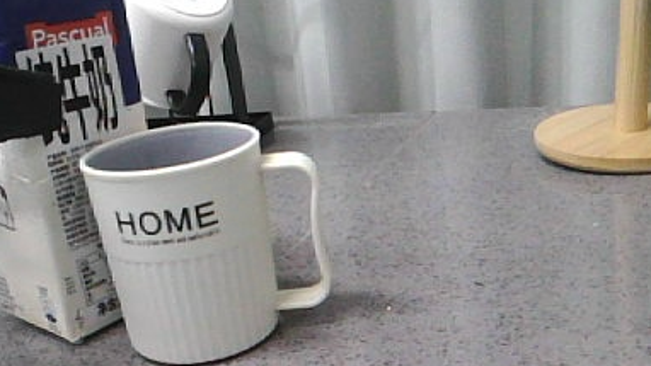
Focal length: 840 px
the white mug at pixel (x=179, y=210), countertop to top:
10 cm.
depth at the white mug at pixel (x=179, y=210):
35 cm.
